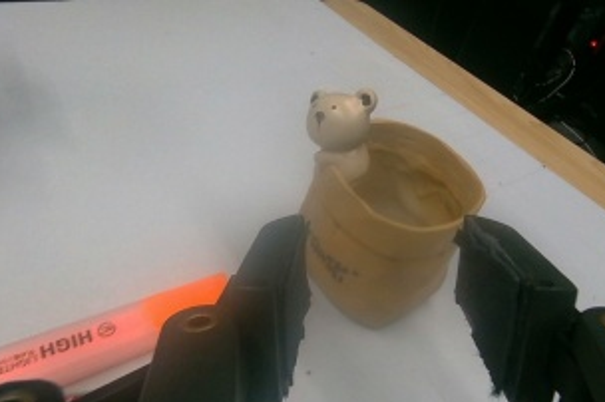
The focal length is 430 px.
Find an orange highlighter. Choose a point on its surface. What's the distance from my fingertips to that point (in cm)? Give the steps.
Where the fingertips would meet: pixel (383, 272), depth ≈ 11.2 cm
Orange highlighter: pixel (64, 355), depth ≈ 17.6 cm
Ahead = object depth - fingertip depth = 17.6 - 11.2 = 6.4 cm
Right of the fingertips ≈ -12.5 cm
Down from the fingertips ≈ 3.9 cm
Distance = sqrt(ahead^2 + right^2 + down^2) = sqrt(6.4^2 + (-12.5)^2 + 3.9^2) = 14.6 cm
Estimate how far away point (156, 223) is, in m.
0.249
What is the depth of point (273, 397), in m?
0.078
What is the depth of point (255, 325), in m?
0.075
